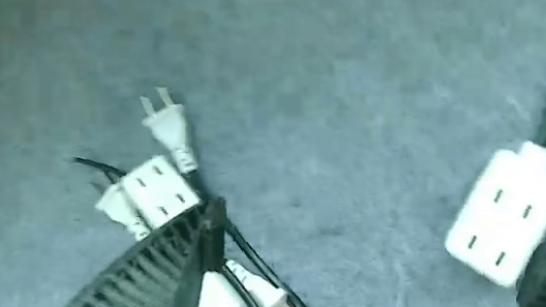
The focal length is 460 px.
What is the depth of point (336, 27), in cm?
25.3
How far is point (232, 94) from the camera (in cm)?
28.4
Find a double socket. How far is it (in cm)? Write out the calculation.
Location: (506, 214)
Opposite edges: (473, 269), (545, 148)
Apparent span = sqrt((545 - 473)^2 + (269 - 148)^2) = 141 px
Physical span: about 6.5 cm
Depth = focal length * physical span / apparent span = 460 * 6.5 / 141 = 21.2 cm
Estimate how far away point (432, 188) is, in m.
0.234
